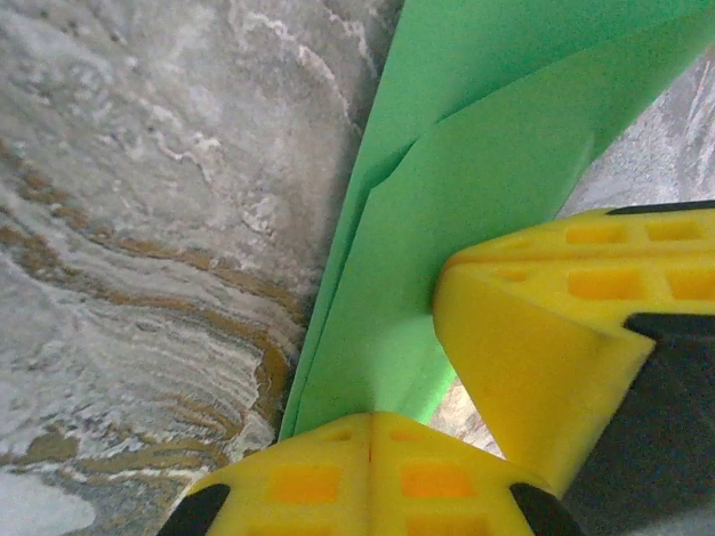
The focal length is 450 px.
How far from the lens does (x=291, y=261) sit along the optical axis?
7.0cm

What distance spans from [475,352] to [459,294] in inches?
0.42

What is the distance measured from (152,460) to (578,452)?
0.201ft

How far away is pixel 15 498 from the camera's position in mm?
57

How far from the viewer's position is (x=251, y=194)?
6.2 cm

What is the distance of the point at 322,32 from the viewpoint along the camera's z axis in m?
0.061

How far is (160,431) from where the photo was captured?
0.066 metres

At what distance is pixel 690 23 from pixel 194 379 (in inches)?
5.20

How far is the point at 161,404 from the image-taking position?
6.4 cm

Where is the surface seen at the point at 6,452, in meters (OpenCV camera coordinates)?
(-0.043, 0.023, 0.054)

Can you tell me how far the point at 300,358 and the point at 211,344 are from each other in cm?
1.6

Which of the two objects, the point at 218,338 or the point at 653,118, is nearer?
the point at 218,338

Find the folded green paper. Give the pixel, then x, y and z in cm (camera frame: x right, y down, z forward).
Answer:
(446, 201), at (1.6, -1.2, 8.4)

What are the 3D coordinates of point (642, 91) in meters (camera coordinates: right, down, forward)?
(0.067, -0.041, 0.104)

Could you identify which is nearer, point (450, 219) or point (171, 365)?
point (171, 365)

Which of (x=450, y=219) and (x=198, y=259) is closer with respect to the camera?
(x=198, y=259)

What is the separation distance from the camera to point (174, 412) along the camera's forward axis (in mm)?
66

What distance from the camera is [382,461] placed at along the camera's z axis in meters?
0.069
